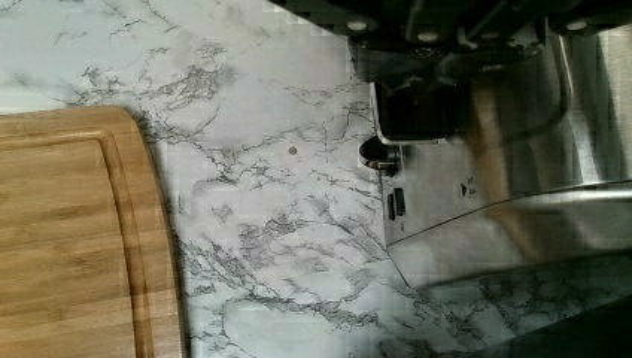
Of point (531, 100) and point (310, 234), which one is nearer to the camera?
point (531, 100)

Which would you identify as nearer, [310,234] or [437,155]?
[437,155]

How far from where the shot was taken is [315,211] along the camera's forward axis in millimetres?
316

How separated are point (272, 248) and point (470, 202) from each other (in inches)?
6.34

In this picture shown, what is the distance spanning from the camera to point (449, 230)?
0.200m

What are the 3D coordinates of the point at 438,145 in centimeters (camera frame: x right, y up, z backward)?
(5.0, 1.3, -20.1)

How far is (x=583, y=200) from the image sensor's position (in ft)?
0.497

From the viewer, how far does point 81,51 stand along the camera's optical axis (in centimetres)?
32.6

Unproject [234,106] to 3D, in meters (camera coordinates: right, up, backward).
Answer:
(-0.063, 0.048, -0.328)

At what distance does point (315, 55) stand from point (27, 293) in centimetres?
24.1

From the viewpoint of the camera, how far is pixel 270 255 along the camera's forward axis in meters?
0.305

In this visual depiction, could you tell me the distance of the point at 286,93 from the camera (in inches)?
13.17

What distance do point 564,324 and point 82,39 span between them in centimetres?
38.7

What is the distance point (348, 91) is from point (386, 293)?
5.75 inches

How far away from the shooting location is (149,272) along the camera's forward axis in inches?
10.89

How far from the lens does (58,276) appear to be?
0.270m

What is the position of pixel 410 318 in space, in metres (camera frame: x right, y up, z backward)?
(0.058, -0.095, -0.304)

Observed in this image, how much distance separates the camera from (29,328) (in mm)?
261

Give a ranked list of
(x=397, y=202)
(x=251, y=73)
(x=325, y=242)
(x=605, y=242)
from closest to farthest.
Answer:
1. (x=605, y=242)
2. (x=397, y=202)
3. (x=325, y=242)
4. (x=251, y=73)

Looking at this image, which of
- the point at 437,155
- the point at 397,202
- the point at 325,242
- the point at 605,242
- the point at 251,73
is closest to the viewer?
the point at 605,242

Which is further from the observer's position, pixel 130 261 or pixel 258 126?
pixel 258 126

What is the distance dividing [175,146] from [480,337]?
9.53 inches

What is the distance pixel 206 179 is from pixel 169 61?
0.092m
